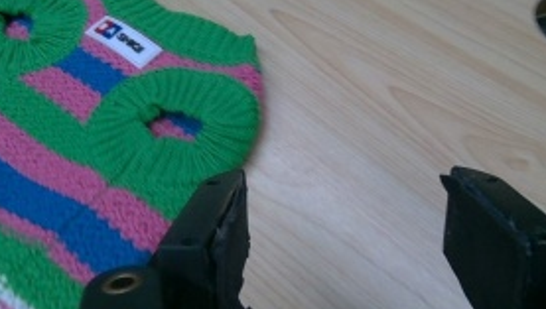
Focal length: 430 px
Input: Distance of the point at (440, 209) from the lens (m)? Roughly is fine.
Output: It's roughly 0.15 m from the lens.
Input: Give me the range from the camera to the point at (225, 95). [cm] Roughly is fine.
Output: 18 cm, roughly.
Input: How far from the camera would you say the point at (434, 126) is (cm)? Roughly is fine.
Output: Around 17 cm.
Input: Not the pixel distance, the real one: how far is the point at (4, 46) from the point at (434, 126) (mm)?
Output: Estimated: 196 mm.
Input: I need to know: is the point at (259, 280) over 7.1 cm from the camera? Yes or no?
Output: yes
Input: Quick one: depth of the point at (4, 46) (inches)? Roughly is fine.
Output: About 8 in.
